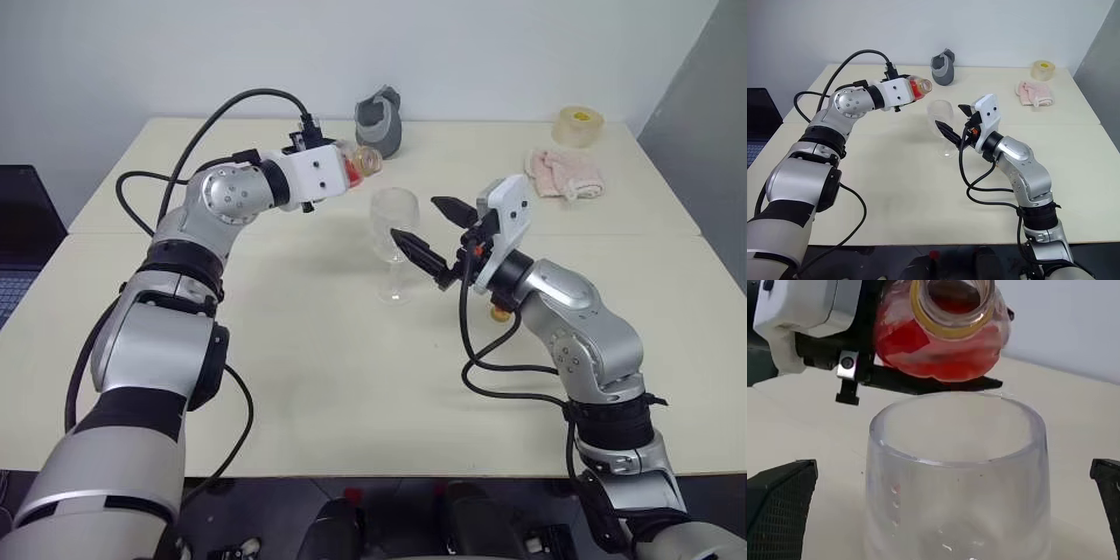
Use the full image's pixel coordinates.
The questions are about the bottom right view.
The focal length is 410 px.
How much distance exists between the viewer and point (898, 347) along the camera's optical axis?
16.9 cm

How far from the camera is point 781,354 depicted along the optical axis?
0.196 metres

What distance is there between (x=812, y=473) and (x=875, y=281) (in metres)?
0.116

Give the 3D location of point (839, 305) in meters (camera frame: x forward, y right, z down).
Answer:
(0.160, -0.037, -0.045)

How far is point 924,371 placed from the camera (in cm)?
17.3

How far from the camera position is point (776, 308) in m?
0.150

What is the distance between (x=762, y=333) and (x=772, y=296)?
0.023 m

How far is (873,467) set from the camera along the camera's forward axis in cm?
14.3

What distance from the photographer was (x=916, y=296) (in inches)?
5.94

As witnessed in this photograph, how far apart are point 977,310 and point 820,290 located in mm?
58

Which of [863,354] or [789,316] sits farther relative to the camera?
[863,354]

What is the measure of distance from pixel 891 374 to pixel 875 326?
31 mm

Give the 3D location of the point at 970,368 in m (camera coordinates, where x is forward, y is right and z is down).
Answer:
(0.168, 0.015, -0.021)

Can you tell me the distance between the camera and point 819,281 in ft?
0.490

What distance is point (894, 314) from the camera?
0.167 metres
